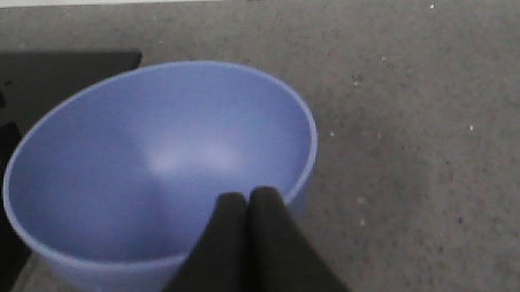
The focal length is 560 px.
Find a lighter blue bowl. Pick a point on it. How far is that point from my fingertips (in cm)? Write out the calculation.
Where the fingertips would meet: at (255, 231), depth: about 11.7 cm
Lighter blue bowl: at (115, 179), depth: about 33.0 cm
Forward = object depth - fingertip depth = 33.0 - 11.7 = 21.3 cm
Right of the fingertips: about -8.0 cm
Down from the fingertips: about 2.7 cm
Distance = sqrt(forward^2 + right^2 + down^2) = sqrt(21.3^2 + (-8.0)^2 + 2.7^2) = 22.9 cm
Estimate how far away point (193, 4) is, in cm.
55.9
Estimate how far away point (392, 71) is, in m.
0.429
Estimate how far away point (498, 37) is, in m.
0.452
